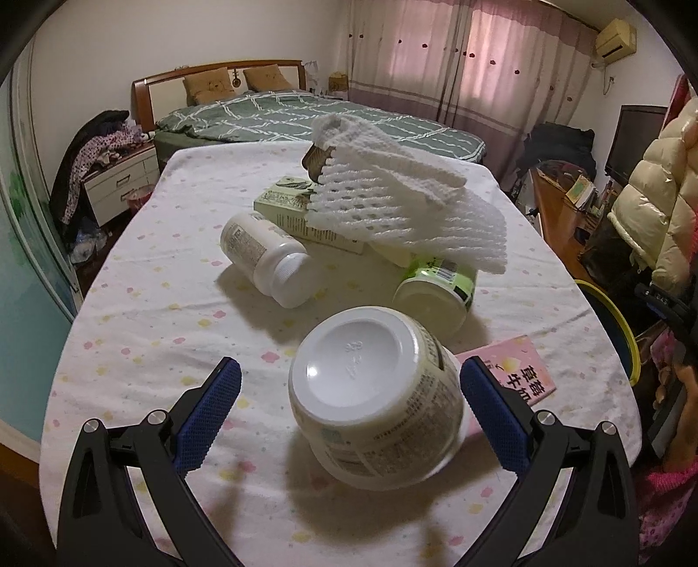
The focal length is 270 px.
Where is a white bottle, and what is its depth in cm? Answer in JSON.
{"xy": [266, 257], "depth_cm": 17.7}
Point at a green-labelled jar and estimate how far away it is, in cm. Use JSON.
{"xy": [436, 290], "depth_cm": 15.8}
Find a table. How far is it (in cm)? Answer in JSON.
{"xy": [144, 314], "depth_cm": 17.5}
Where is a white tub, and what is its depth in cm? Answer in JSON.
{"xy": [375, 397], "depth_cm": 8.7}
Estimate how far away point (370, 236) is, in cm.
16.0
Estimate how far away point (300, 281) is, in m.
0.186
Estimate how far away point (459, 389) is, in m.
0.104
